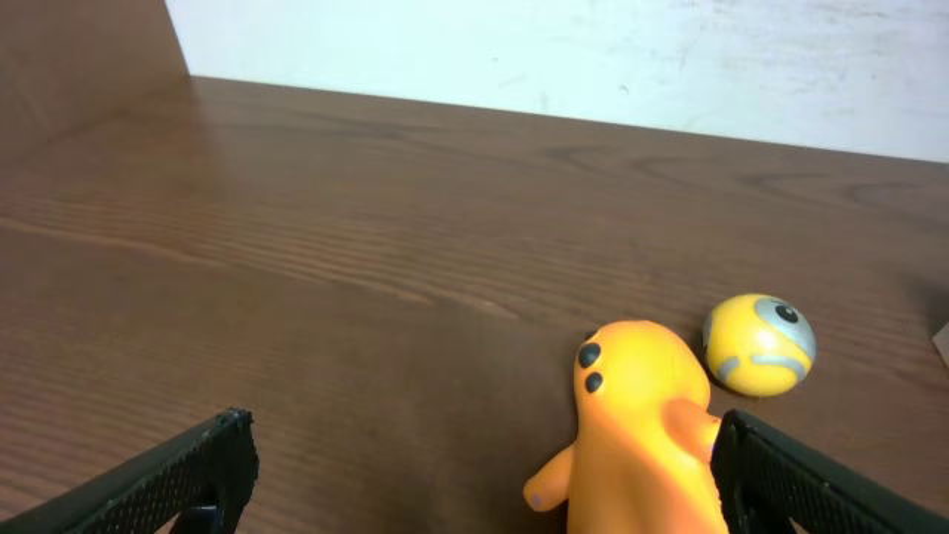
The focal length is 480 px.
Pulling the orange toy to centre it in the picture: is the leading edge its right or left side?
Answer: left
If this photo were printed on thin paper and viewed from the back against a light, which side would the yellow ball be on, left or right?
Answer: left
If the orange toy were moved to the opposite side of the gripper, would it then be to the right of the gripper from the camera's view?
Answer: no
If your eyes travel down the frame, which of the yellow ball or the orange toy is the final one they meet?
Answer: the orange toy
If a marble started at the yellow ball and rolled straight toward the left edge of the photo, would it cross the photo's centre line?
Answer: yes
